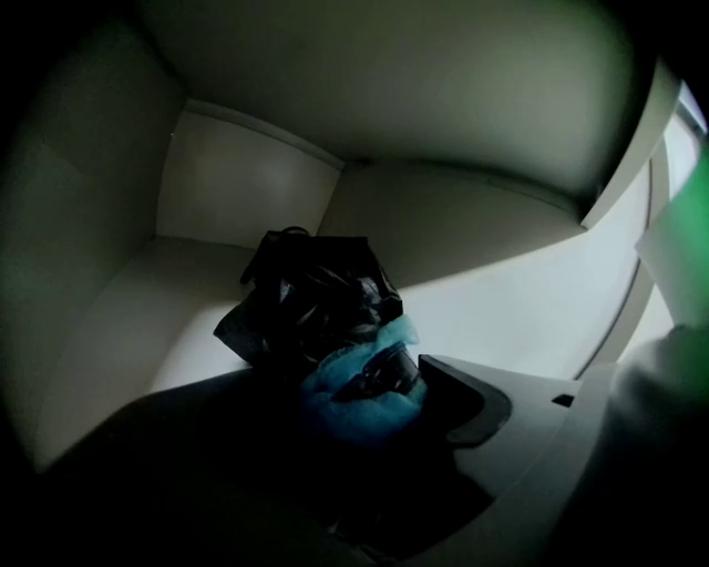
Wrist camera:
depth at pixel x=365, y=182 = 229 millimeters.
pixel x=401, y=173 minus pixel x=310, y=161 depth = -61 millimeters.
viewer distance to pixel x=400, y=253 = 171 millimeters.
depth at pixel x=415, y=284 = 154 millimeters.
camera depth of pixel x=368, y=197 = 219 millimeters.
